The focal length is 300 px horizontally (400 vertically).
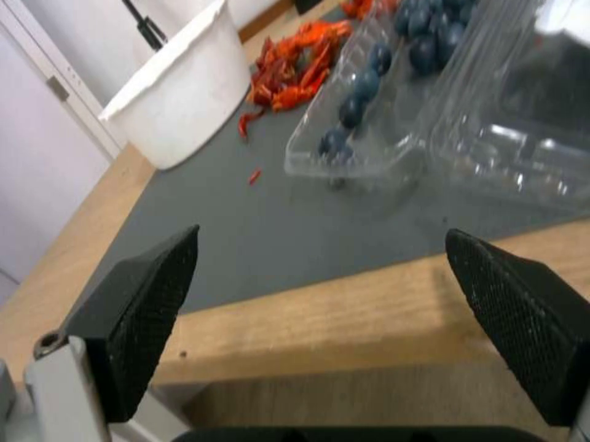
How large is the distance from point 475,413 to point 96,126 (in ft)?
3.72

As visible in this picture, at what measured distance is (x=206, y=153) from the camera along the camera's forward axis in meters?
0.39

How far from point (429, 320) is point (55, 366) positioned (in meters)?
0.13

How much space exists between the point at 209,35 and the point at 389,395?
83.5 cm

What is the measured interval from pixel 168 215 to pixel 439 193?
11.37 inches

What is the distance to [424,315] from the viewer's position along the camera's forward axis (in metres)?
0.13

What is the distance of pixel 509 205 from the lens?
0.14m

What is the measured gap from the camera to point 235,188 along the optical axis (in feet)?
0.95

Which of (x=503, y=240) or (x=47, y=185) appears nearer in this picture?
(x=503, y=240)

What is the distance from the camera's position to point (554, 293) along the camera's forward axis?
7.8 cm

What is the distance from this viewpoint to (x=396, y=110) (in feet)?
0.72

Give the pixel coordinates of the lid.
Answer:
(516, 141)

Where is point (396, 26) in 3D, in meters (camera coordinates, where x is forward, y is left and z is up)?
(0.255, -0.086, 0.125)

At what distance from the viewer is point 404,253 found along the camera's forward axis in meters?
0.15

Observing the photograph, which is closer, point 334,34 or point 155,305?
point 155,305

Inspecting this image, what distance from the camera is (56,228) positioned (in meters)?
0.79

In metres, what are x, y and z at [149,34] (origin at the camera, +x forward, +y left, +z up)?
(0.641, 0.319, 0.303)

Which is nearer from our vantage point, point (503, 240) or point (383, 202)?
point (503, 240)
